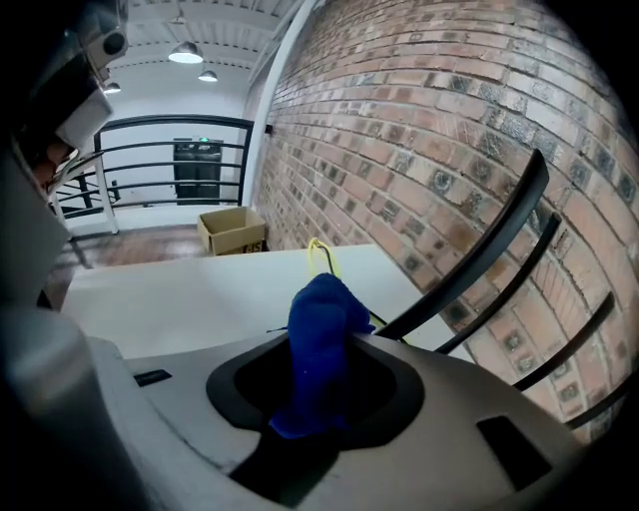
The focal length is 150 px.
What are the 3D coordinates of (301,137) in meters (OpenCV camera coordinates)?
(-0.097, -0.634, 0.688)

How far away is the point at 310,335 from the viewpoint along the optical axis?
8.6 centimetres

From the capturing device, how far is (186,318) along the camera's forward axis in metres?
0.121

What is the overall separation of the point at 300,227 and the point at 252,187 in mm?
800

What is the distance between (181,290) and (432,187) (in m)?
0.459

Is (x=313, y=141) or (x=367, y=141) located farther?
(x=313, y=141)

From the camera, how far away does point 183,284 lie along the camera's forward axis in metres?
0.143

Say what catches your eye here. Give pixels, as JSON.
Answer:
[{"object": "yellow cable", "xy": [324, 253]}]

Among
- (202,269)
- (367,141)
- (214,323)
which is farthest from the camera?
(367,141)

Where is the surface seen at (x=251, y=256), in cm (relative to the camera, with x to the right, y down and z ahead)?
(-10.1, 0.3, 21.4)

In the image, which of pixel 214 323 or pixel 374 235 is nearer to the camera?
pixel 214 323

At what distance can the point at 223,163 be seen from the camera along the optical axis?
3.667 ft

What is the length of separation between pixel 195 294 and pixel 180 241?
1415 mm

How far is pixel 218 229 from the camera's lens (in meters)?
1.082

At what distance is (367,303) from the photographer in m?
0.224

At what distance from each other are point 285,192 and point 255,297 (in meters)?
0.844

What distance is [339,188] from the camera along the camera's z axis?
0.493m

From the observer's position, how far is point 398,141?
0.981 ft
